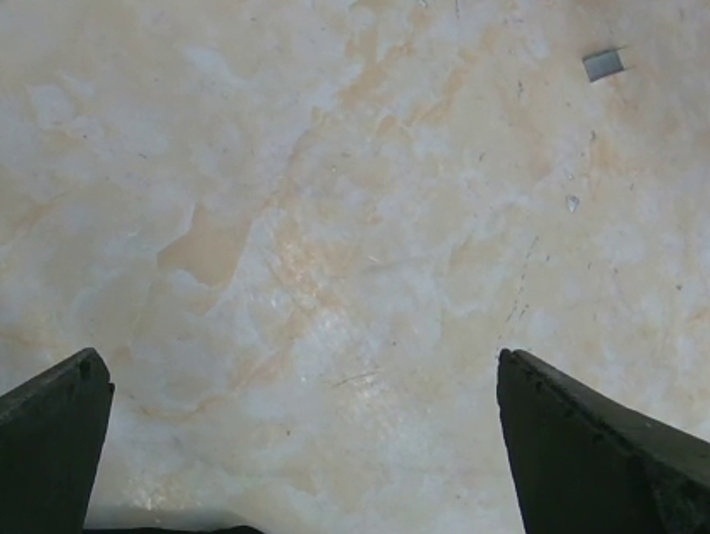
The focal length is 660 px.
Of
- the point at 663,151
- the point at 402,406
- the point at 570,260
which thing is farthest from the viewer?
the point at 663,151

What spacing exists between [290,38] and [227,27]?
29 mm

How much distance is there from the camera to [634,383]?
0.367 meters

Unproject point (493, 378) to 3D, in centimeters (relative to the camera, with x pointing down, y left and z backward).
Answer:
(5.4, -6.6, -32.2)

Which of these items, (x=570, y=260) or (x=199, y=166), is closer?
(x=199, y=166)

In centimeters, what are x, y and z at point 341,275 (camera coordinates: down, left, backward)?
(0.4, 0.6, -29.0)

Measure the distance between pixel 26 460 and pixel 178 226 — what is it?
165mm

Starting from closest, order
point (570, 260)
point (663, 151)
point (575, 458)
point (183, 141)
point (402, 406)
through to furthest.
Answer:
point (575, 458), point (183, 141), point (402, 406), point (570, 260), point (663, 151)

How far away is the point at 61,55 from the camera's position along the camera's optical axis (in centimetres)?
24.4

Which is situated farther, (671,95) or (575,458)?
(671,95)

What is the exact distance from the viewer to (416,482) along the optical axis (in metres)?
0.295

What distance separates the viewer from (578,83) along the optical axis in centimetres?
37.6

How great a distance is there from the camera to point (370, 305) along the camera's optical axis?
11.61 inches

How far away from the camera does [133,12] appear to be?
260 millimetres

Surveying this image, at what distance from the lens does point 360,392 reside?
0.942 ft

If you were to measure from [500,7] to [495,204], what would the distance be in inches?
4.18

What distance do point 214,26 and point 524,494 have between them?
0.225 metres

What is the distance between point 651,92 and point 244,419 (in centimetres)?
30.7

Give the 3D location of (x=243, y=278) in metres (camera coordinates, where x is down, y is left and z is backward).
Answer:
(0.005, 0.046, -0.268)

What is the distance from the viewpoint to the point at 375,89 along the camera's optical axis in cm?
31.1

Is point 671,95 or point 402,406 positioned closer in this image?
point 402,406

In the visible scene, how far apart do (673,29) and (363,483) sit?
334 mm

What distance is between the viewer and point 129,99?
0.255 metres
